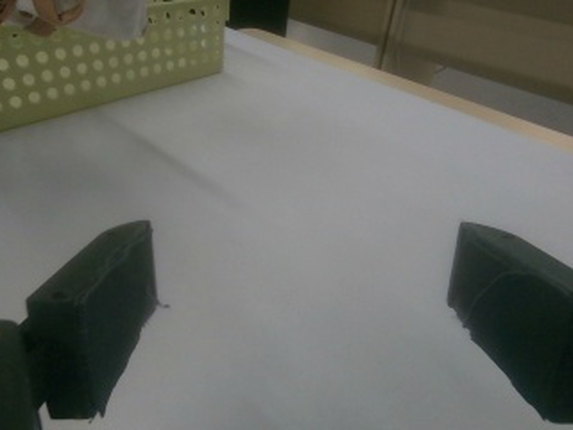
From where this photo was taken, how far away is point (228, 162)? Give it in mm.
approximately 303 mm

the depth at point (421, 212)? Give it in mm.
approximately 275 mm

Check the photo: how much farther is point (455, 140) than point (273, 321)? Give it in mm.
approximately 170 mm

